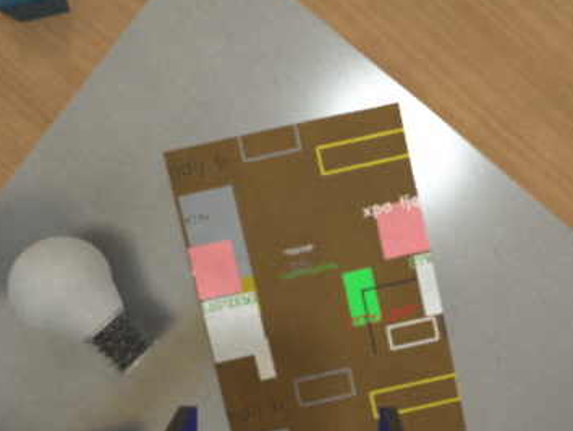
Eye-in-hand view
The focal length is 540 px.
**Depth estimate for the bulb at (75, 298), please. Measure in centimeters. Just the number.**
25.9

**Need depth of the book at (316, 287) from the camera. Measure in centimeters. Just the number.**
27.7

**Is point (298, 404) more than 10 cm from where the picture was taken? Yes or no?**
Yes.

